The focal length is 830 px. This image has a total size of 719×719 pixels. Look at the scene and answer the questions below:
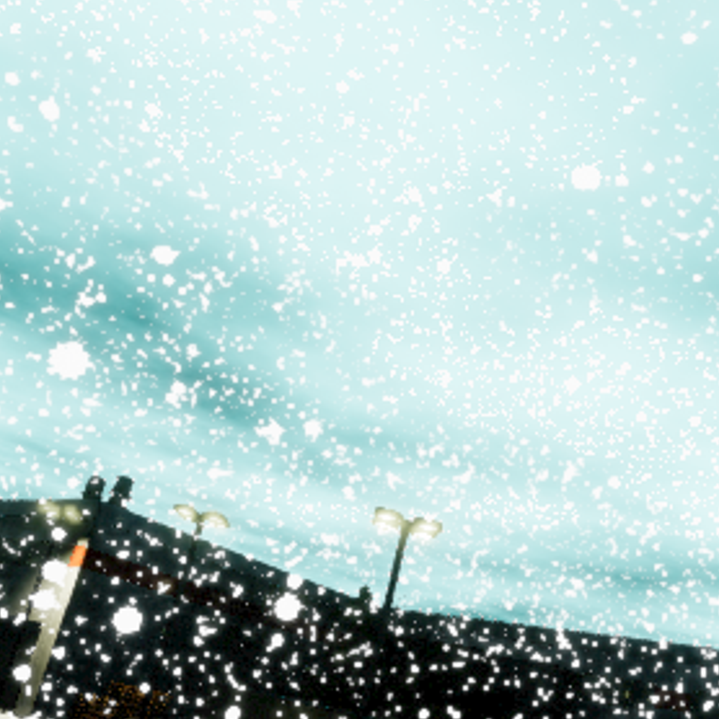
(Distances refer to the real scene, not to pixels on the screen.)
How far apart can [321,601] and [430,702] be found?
52.5 ft

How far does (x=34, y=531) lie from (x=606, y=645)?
32.2m

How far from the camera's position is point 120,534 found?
140ft

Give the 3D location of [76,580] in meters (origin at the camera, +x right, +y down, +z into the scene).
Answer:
(-13.87, 11.36, 40.28)

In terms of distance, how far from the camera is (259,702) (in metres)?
37.7

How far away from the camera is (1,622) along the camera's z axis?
145 feet

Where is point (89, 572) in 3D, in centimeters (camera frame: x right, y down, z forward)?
(-1340, 1112, 4083)

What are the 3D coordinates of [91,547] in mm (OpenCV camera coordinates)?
(-13305, 9873, 41161)

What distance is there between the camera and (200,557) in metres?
45.6

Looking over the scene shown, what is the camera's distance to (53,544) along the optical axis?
39947 mm

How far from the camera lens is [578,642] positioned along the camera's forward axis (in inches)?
1755

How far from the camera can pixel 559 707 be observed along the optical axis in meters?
37.5

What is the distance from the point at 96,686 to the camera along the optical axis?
1590 inches

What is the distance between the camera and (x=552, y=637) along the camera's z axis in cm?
4574
